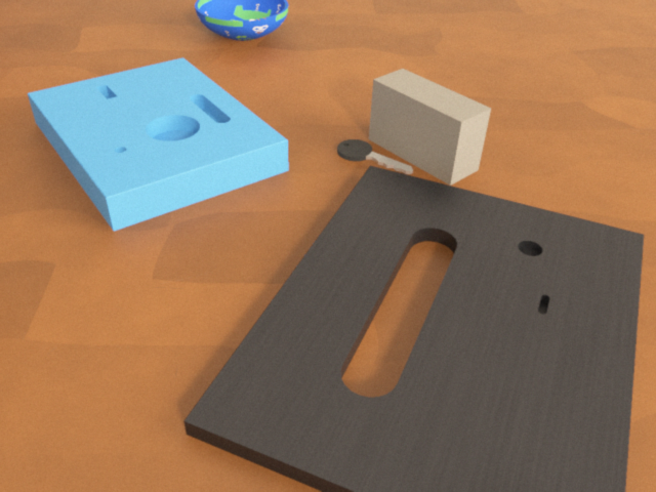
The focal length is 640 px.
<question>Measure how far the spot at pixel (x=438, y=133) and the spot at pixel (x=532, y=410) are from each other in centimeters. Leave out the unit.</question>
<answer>19.6</answer>
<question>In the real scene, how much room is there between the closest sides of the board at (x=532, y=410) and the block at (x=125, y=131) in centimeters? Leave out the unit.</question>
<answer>5.1</answer>
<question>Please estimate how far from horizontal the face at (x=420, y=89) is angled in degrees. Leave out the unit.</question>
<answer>0</answer>
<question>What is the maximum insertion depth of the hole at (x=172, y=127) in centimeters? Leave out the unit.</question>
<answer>1.1</answer>
